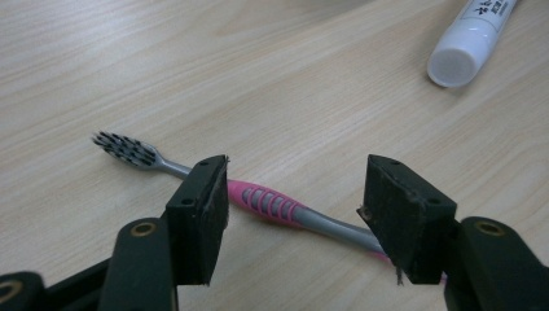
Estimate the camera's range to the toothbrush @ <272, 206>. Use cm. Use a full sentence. From the lens, the toothbrush @ <272, 206> is about 12.9 cm away.
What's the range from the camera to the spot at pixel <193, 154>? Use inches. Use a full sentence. The spot at pixel <193, 154> is at a depth of 5.8 in.
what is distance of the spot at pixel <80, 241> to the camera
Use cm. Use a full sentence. The spot at pixel <80, 241> appears at a camera distance of 12.7 cm.
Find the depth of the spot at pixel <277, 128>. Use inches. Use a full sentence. Looking through the camera, the spot at pixel <277, 128> is about 6.3 in away.
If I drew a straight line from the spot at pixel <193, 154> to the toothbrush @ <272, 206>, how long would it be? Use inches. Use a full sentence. A string stretched from the spot at pixel <193, 154> to the toothbrush @ <272, 206> would measure 2.0 in.
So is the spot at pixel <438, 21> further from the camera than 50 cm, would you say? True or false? False
